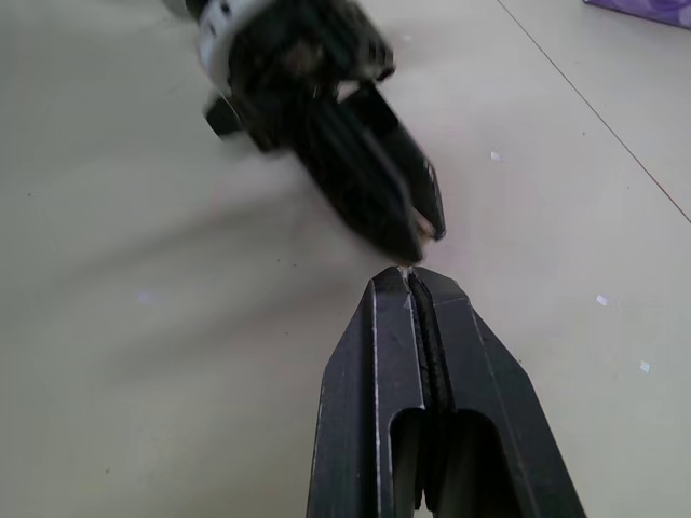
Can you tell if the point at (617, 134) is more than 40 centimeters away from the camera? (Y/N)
N.

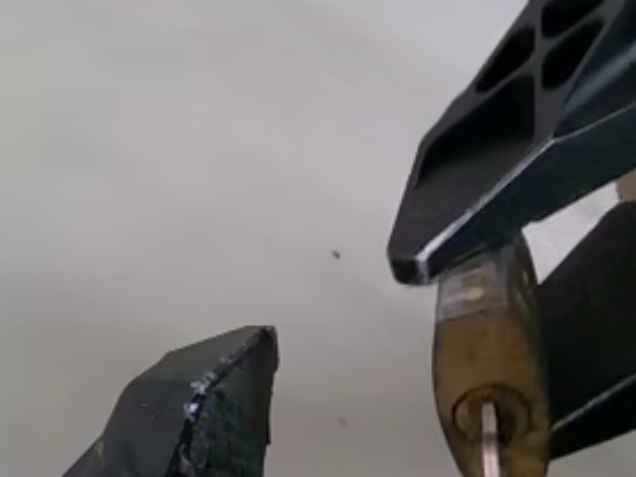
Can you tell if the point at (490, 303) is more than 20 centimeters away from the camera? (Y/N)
N.

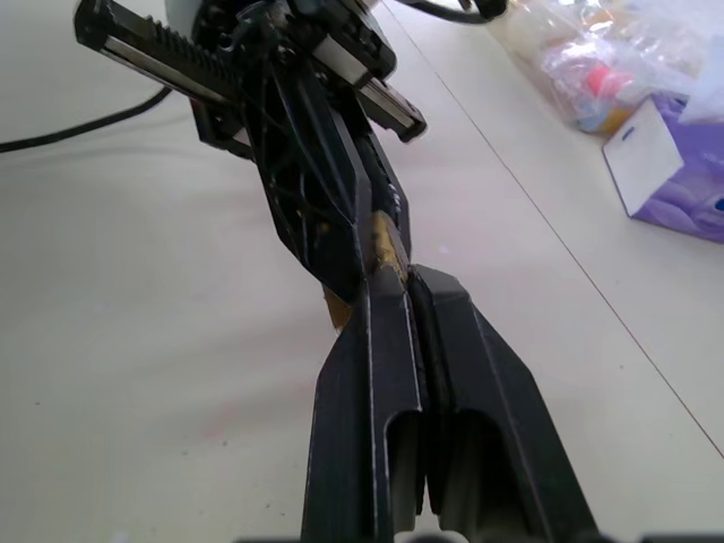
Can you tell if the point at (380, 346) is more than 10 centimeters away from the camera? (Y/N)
N.

